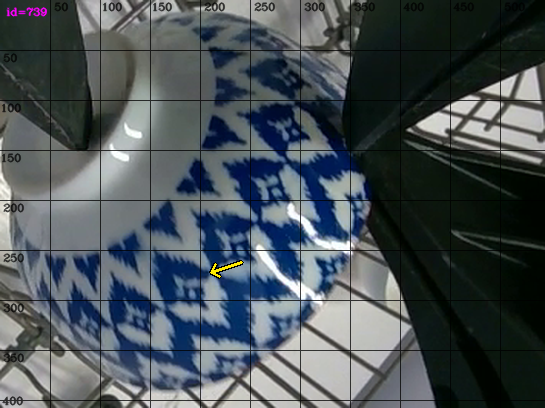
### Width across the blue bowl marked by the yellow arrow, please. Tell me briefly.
The real width of the blue bowl marked by the yellow arrow is roughly 9.4cm.

